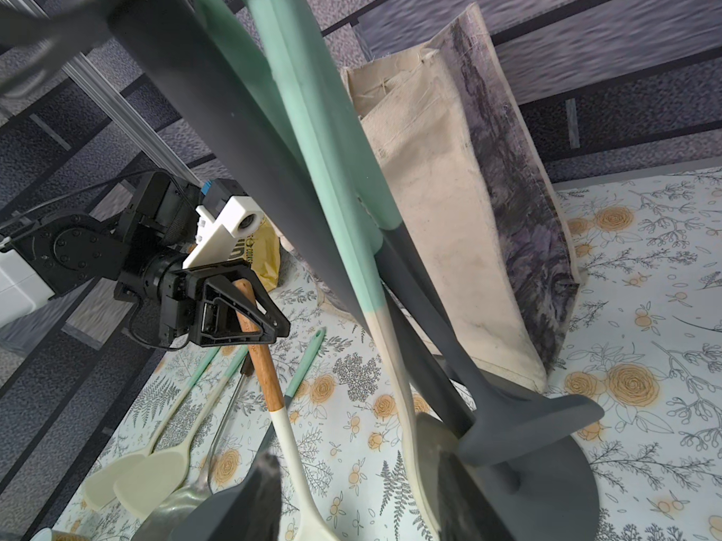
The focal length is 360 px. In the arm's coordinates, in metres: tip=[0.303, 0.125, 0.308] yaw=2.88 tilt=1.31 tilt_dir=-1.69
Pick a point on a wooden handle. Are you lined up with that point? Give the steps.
Wooden handle: at (259, 350)
Going straight down, the gripper lands: below the image
Error right in the image ≈ -0.173 m
Error up in the image ≈ 0.168 m
Image right, in the arm's axes = (cos(yaw), sin(yaw)) = (cos(2.88), sin(2.88)) = (-0.966, 0.259)
Image up, in the arm's axes = (-sin(yaw), cos(yaw)) = (-0.259, -0.966)
Move = error right × image right + error up × image up = -0.173 × (-0.966, 0.259) + 0.168 × (-0.259, -0.966) = (0.124, -0.207) m
Goal = tip + move = (0.303, 0.125) + (0.124, -0.207) = (0.427, -0.082) m
Distance to move = √(0.124² + (-0.207)²) = 0.241 m
Lined up (within 0.02 m)? 0.241 ≥ 0.02, so no
